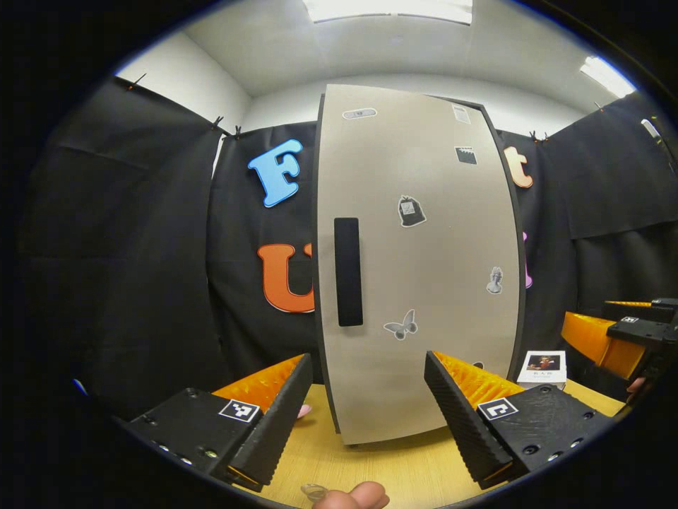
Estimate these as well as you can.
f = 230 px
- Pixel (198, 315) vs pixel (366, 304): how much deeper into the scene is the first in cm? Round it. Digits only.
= 42
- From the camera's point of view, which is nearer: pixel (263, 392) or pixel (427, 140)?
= pixel (263, 392)
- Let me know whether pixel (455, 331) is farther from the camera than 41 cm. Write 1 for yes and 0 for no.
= 0
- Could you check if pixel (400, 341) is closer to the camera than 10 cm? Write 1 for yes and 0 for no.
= 0
